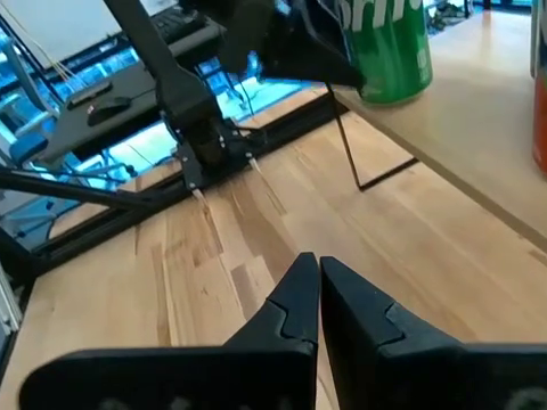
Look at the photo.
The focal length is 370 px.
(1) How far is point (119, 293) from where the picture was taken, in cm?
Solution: 51.9
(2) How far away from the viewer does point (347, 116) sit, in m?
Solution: 0.648
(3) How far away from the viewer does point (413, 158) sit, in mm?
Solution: 493
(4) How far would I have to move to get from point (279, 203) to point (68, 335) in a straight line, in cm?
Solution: 32.9
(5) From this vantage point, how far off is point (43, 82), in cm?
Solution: 279.6
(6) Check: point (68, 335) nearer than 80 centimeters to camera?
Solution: yep
